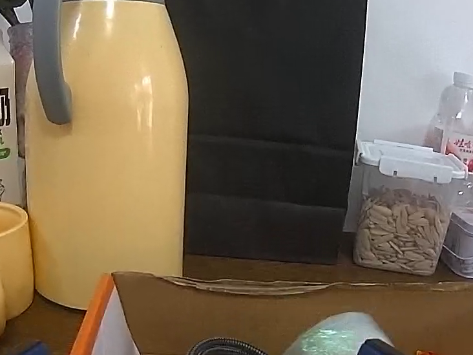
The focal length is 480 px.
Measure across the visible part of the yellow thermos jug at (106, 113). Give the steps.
Actual size ≈ 13.0 cm
Edges: (26, 113), (187, 113)
Size in pixels = 187 - 26 = 161 px
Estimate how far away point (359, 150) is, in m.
0.495
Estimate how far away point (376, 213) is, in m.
0.489
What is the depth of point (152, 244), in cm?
39.8
